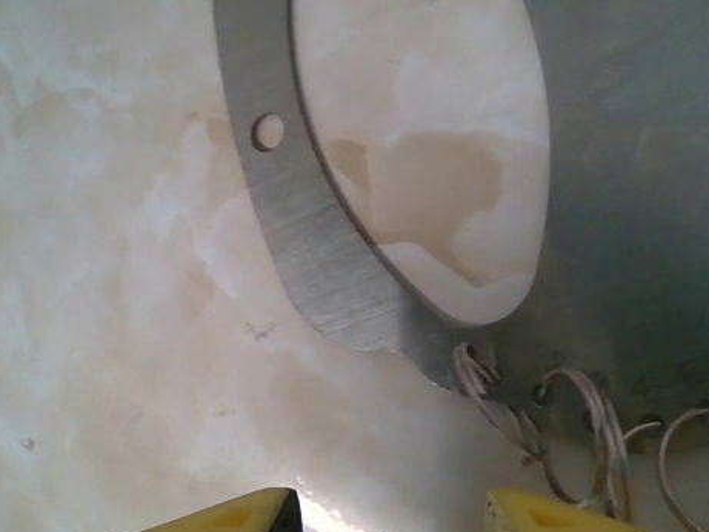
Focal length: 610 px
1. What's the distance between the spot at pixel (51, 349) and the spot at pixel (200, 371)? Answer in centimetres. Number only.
5.3
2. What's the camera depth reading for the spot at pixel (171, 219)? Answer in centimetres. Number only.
15.4
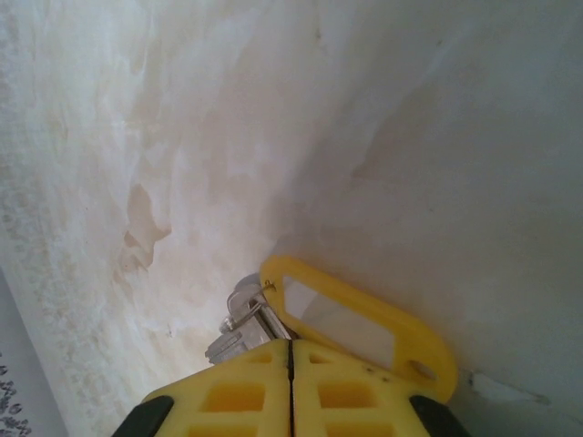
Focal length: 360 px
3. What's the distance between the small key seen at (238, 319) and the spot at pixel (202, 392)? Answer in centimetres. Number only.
4.1
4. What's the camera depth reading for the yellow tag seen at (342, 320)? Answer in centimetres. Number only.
7.8
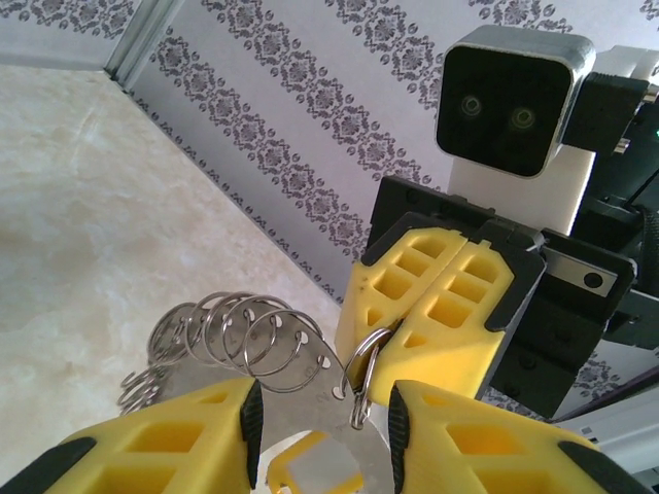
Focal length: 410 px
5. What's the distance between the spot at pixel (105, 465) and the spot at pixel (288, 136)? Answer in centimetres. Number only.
66.9
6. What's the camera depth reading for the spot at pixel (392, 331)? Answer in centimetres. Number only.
11.6
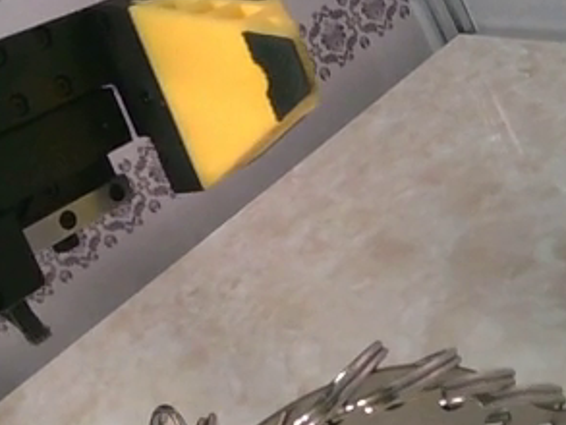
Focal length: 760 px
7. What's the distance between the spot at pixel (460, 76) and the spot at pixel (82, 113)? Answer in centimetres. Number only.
61.0
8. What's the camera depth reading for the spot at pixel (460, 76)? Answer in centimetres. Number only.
77.7
